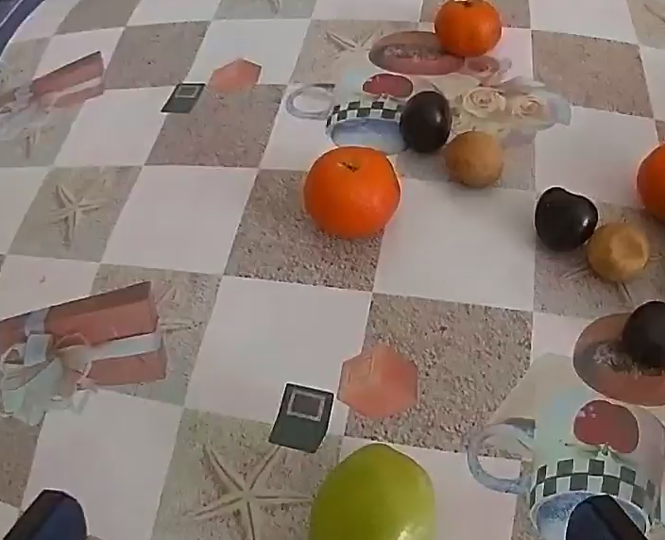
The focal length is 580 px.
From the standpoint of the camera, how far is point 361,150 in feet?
0.775

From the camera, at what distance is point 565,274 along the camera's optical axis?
8.93 inches

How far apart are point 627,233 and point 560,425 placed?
0.080 meters

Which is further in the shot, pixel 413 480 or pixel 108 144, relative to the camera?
pixel 108 144

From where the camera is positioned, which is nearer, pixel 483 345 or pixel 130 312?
pixel 483 345

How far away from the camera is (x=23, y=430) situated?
22.4 cm

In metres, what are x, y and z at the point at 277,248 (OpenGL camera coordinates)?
(-0.024, 0.009, -0.252)

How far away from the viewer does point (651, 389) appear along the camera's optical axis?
0.197m

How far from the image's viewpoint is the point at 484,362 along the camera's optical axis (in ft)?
0.699

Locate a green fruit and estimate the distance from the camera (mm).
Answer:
(372, 533), 157 mm

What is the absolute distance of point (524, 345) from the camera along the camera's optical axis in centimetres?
21.4

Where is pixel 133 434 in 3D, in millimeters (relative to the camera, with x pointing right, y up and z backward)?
(-80, -65, -217)

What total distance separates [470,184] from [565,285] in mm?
60

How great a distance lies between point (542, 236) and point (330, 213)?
0.087 metres

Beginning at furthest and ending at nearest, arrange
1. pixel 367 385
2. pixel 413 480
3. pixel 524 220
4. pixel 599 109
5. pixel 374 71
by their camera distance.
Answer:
pixel 374 71, pixel 599 109, pixel 524 220, pixel 367 385, pixel 413 480

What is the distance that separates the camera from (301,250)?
9.84 inches

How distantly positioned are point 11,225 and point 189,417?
0.540 ft

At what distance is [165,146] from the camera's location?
29.6cm
